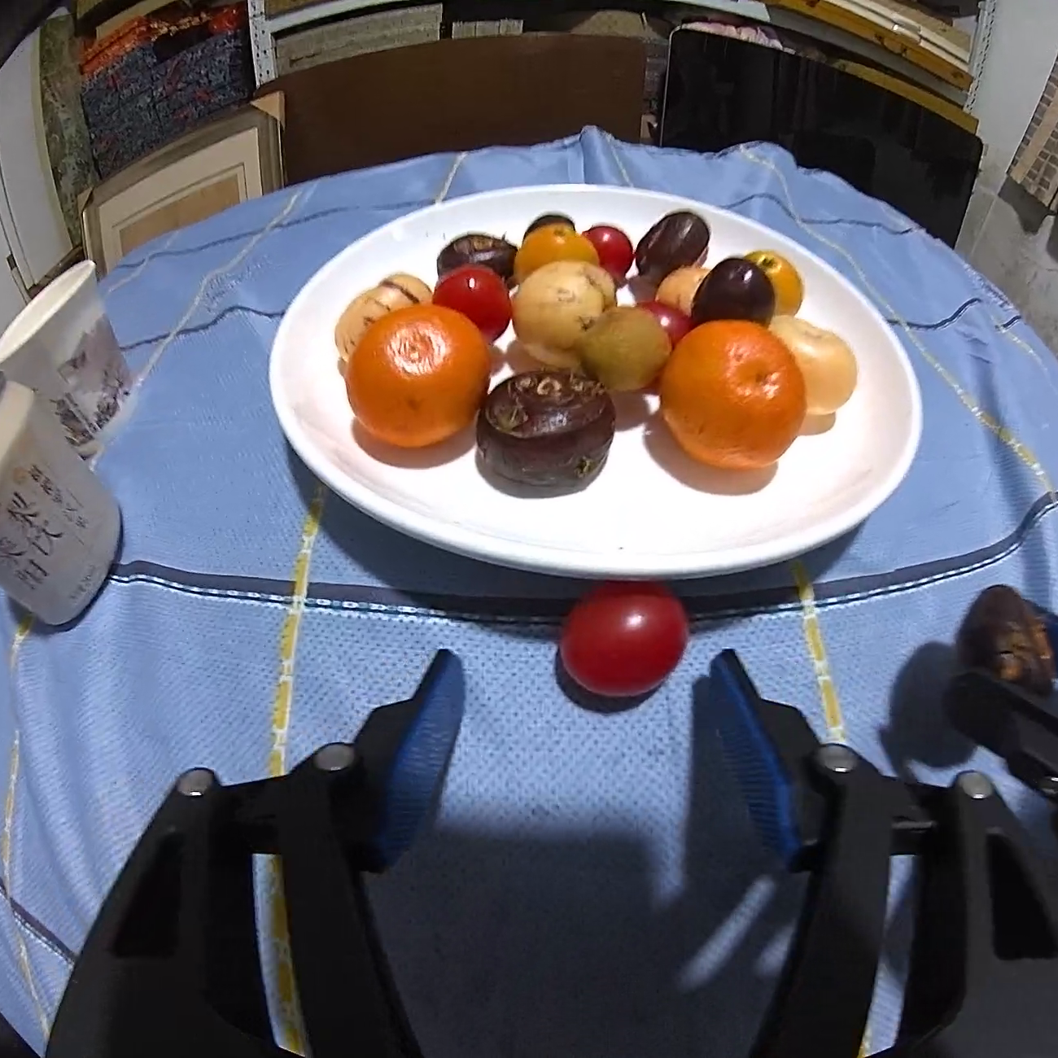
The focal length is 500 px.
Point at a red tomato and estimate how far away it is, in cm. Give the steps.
Position in the image: (625, 633)
Endpoints: (562, 637), (686, 641)
Apparent size = √((686 − 562)² + (641 − 637)²) = 124 px
Real size ≈ 2.9 cm
Distance = focal length × real size ÷ apparent size = 500 × 2.9 ÷ 124 = 11.7 cm
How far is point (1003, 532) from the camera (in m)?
0.166
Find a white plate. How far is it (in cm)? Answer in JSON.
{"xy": [657, 512], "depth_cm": 15.0}
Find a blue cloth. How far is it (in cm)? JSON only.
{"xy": [589, 898], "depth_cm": 9.9}
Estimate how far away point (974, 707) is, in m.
0.090
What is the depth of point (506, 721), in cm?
12.1
